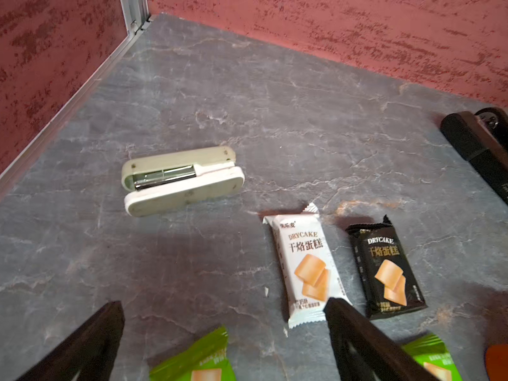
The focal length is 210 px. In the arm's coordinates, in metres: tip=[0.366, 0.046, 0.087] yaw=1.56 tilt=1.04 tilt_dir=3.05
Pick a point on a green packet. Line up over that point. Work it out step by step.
Green packet: pixel (192, 363)
Spot straight below the gripper: (212, 320)
Error right in the picture: about -0.013 m
Error up in the picture: about -0.022 m
Picture right, in the arm's axes = (cos(yaw), sin(yaw)) = (cos(1.56), sin(1.56)) = (0.011, 1.000)
Picture up, in the arm's axes = (-sin(yaw), cos(yaw)) = (-1.000, 0.011)
Move = error right * picture right + error up * picture up = -0.013 * (0.011, 1.000) + (-0.022) * (-1.000, 0.011) = (0.022, -0.013) m
New position = tip + move = (0.366, 0.046) + (0.022, -0.013) = (0.388, 0.033) m
Distance to move = sqrt(0.022^2 + (-0.013)^2) = 0.026 m
Already lined up (within 0.02 m)? 0.026 >= 0.02, so no
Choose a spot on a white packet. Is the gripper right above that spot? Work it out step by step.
White packet: pixel (302, 264)
Spot straight below the gripper: (212, 320)
Error right in the picture: about 0.070 m
Error up in the picture: about 0.036 m
Picture right, in the arm's axes = (cos(yaw), sin(yaw)) = (cos(1.56), sin(1.56)) = (0.011, 1.000)
Picture up, in the arm's axes = (-sin(yaw), cos(yaw)) = (-1.000, 0.011)
Move = error right * picture right + error up * picture up = 0.070 * (0.011, 1.000) + 0.036 * (-1.000, 0.011) = (-0.035, 0.070) m
New position = tip + move = (0.366, 0.046) + (-0.035, 0.070) = (0.331, 0.116) m
Distance to move = sqrt((-0.035)^2 + 0.070^2) = 0.078 m
Lined up (within 0.02 m)? 0.078 >= 0.02, so no
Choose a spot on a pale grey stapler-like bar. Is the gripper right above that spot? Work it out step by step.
Pale grey stapler-like bar: pixel (183, 180)
Spot straight below the gripper: (212, 320)
Error right in the picture: about -0.029 m
Error up in the picture: about 0.094 m
Picture right, in the arm's axes = (cos(yaw), sin(yaw)) = (cos(1.56), sin(1.56)) = (0.011, 1.000)
Picture up, in the arm's axes = (-sin(yaw), cos(yaw)) = (-1.000, 0.011)
Move = error right * picture right + error up * picture up = -0.029 * (0.011, 1.000) + 0.094 * (-1.000, 0.011) = (-0.094, -0.028) m
New position = tip + move = (0.366, 0.046) + (-0.094, -0.028) = (0.272, 0.018) m
Distance to move = sqrt((-0.094)^2 + (-0.028)^2) = 0.098 m
Lined up (within 0.02 m)? 0.098 >= 0.02, so no
